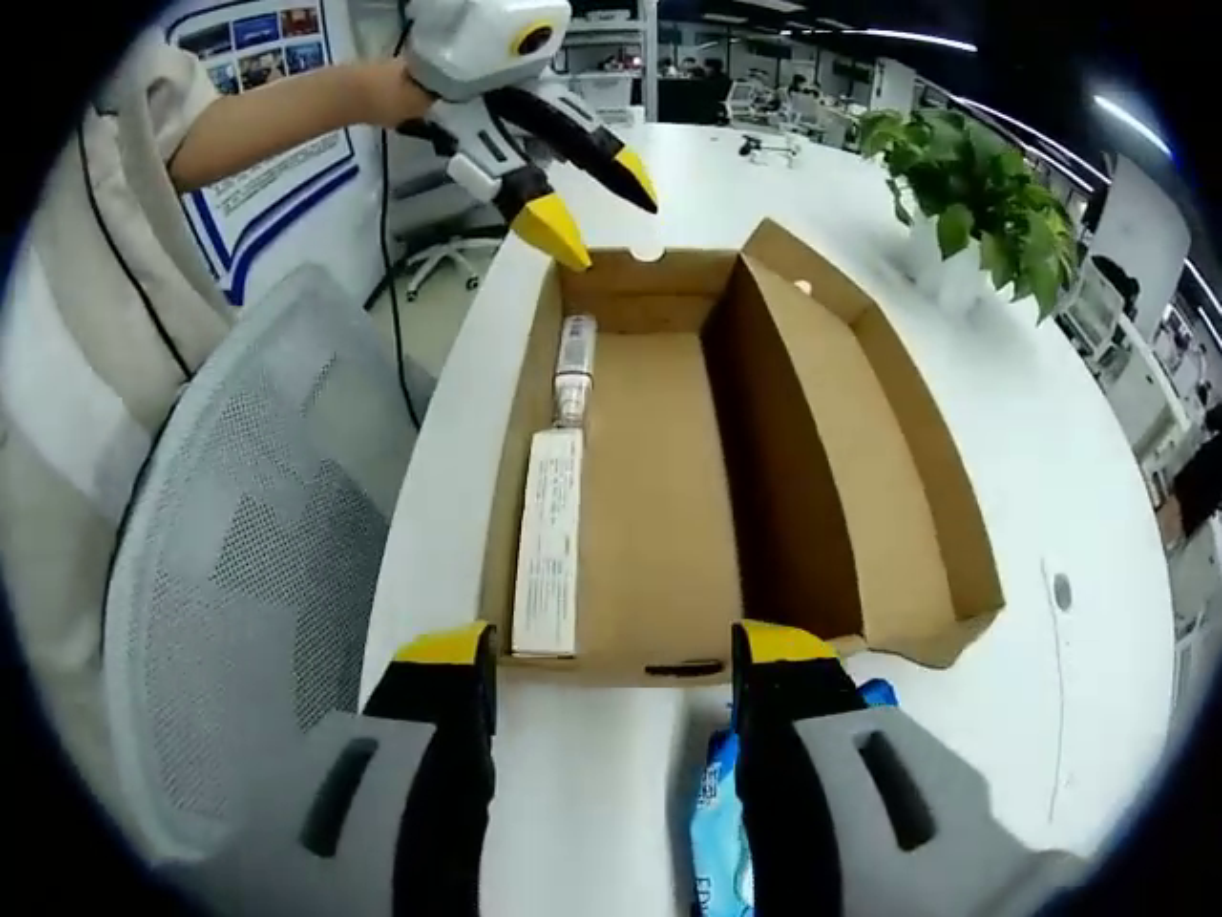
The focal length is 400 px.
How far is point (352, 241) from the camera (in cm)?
148.1
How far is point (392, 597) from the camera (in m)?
0.227
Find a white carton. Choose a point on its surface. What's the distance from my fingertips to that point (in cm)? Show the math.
Where the fingertips would meet: at (646, 615), depth ≈ 12.8 cm
White carton: at (545, 587), depth ≈ 16.9 cm
Forward = object depth − fingertip depth = 16.9 − 12.8 = 4.1 cm
Right of the fingertips ≈ -4.1 cm
Down from the fingertips ≈ 0.5 cm
Distance = √(forward² + right² + down²) = √(4.1² + (-4.1)² + 0.5²) = 5.8 cm
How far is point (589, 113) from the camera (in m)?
0.190
